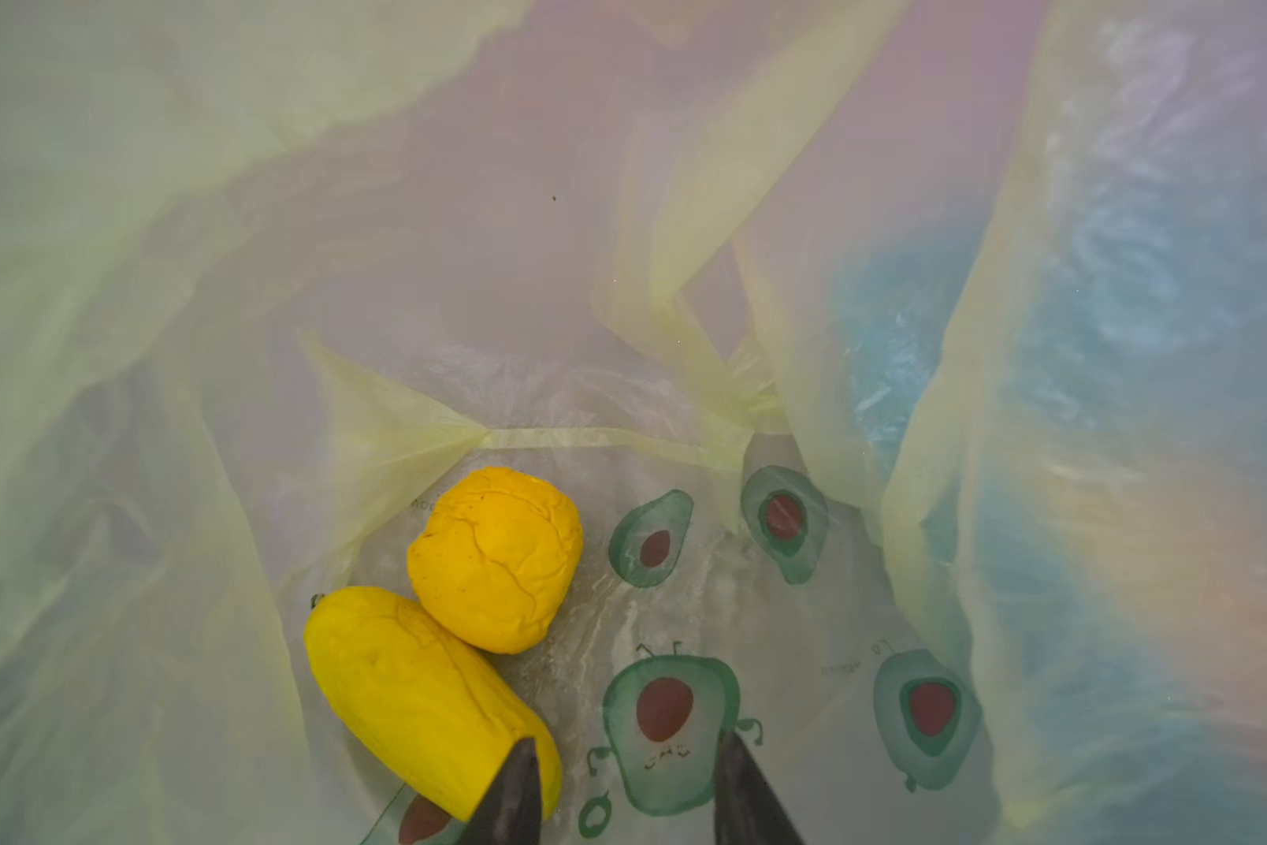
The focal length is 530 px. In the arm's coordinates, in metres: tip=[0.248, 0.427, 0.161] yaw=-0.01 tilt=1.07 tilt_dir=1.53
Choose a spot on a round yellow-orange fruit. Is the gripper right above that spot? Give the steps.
Round yellow-orange fruit: pixel (498, 557)
Spot straight below the gripper: (600, 811)
Error right in the image: about -0.042 m
Error up in the image: about 0.077 m
Image right, in the arm's axes = (cos(yaw), sin(yaw)) = (cos(-0.01), sin(-0.01)) = (1.000, -0.010)
Image up, in the arm's axes = (-sin(yaw), cos(yaw)) = (0.010, 1.000)
Move = error right * image right + error up * image up = -0.042 * (1.000, -0.010) + 0.077 * (0.010, 1.000) = (-0.041, 0.077) m
Target = tip + move = (0.248, 0.427) + (-0.041, 0.077) = (0.207, 0.504) m
Distance to move = sqrt((-0.041)^2 + 0.077^2) = 0.087 m
Lined up (within 0.02 m)? 0.087 >= 0.02, so no
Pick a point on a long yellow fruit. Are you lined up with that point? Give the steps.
Long yellow fruit: pixel (419, 695)
Spot straight below the gripper: (600, 811)
Error right in the image: about -0.067 m
Error up in the image: about 0.032 m
Image right, in the arm's axes = (cos(yaw), sin(yaw)) = (cos(-0.01), sin(-0.01)) = (1.000, -0.010)
Image up, in the arm's axes = (-sin(yaw), cos(yaw)) = (0.010, 1.000)
Move = error right * image right + error up * image up = -0.067 * (1.000, -0.010) + 0.032 * (0.010, 1.000) = (-0.067, 0.033) m
Target = tip + move = (0.248, 0.427) + (-0.067, 0.033) = (0.181, 0.460) m
Distance to move = sqrt((-0.067)^2 + 0.033^2) = 0.075 m
Lined up (within 0.02 m)? 0.075 >= 0.02, so no
